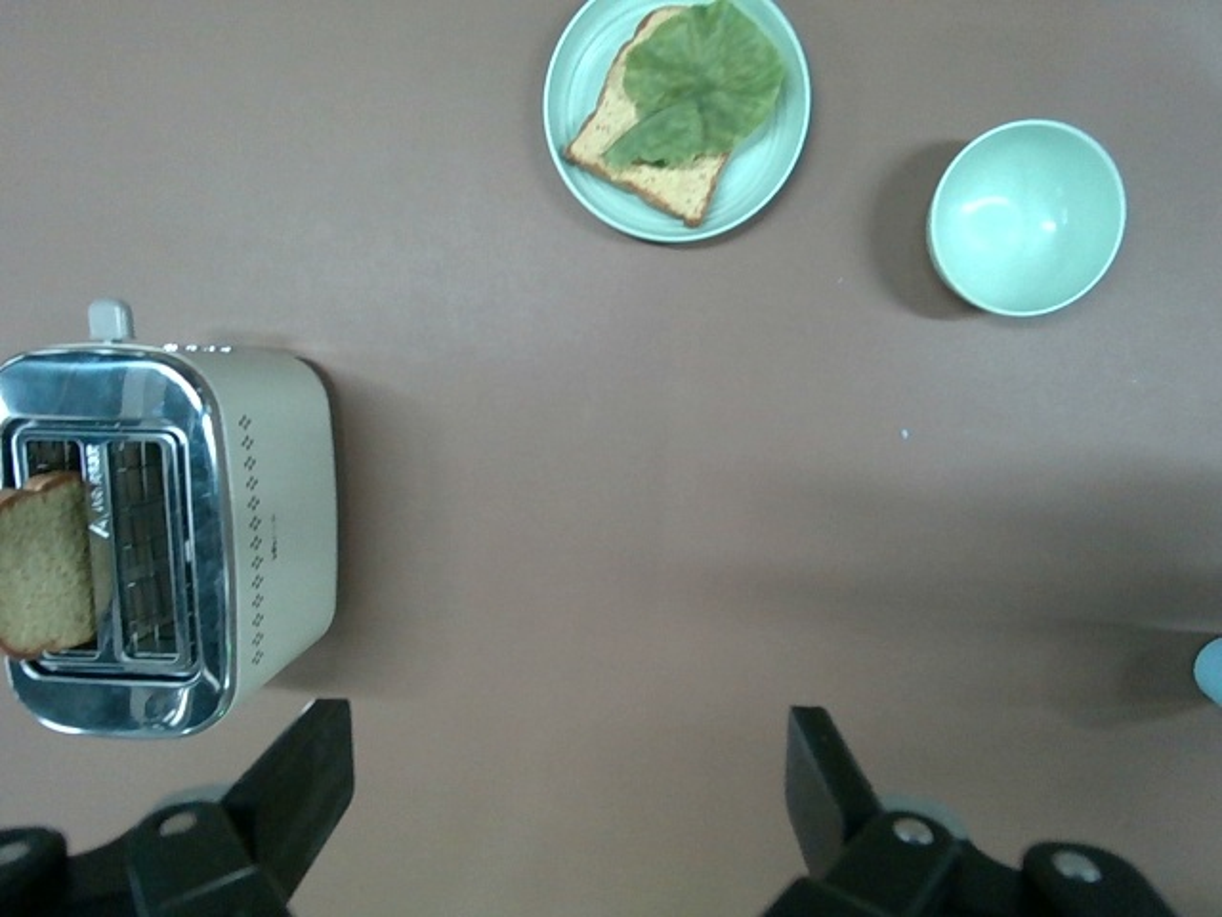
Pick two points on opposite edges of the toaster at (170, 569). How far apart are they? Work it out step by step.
Physical size ≈ 25.2 cm
Opposite edges: (164, 346), (175, 734)
Size in the image = sqrt((175 - 164)^2 + (734 - 346)^2) = 388 px
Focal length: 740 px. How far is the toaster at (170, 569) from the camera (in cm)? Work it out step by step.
Distance = focal length * physical size / size in the image = 740 * 25.2 / 388 = 48.1 cm
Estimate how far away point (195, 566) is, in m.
0.461
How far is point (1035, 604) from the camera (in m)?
0.611
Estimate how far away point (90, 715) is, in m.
0.480
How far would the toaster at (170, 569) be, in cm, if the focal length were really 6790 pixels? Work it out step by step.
Distance = focal length * physical size / size in the image = 6790 * 25.2 / 388 = 441.0 cm
